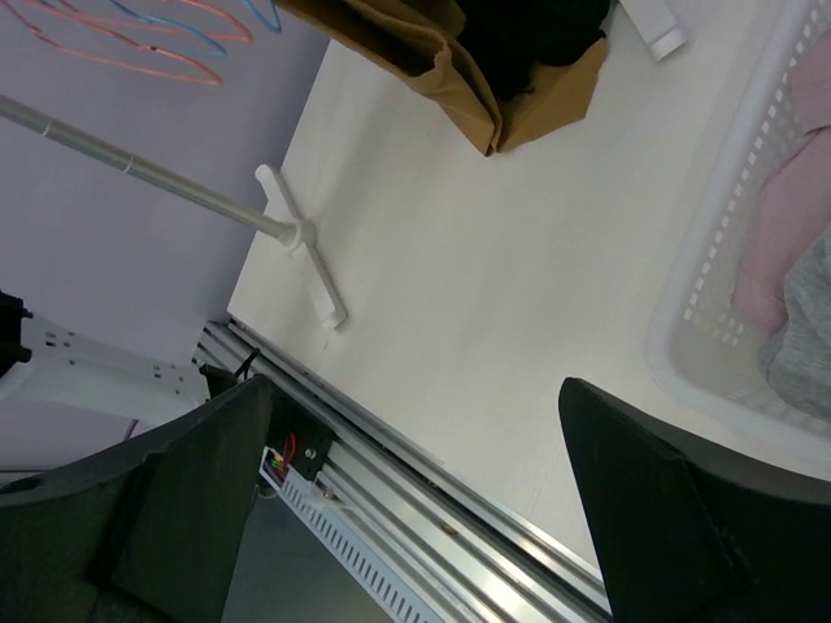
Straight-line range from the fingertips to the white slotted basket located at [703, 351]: 25.9 cm.
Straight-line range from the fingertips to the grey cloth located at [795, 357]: 25.1 cm.
